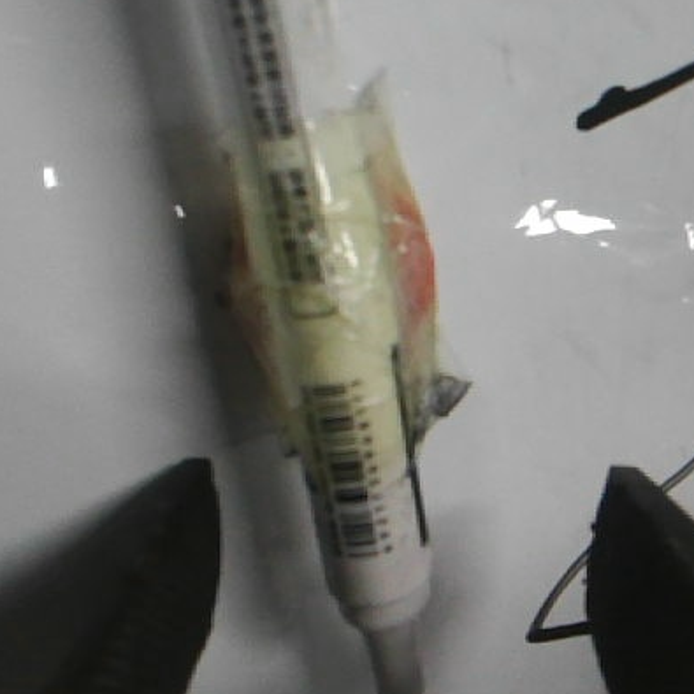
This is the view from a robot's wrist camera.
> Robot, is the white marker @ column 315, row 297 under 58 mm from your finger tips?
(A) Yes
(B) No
A
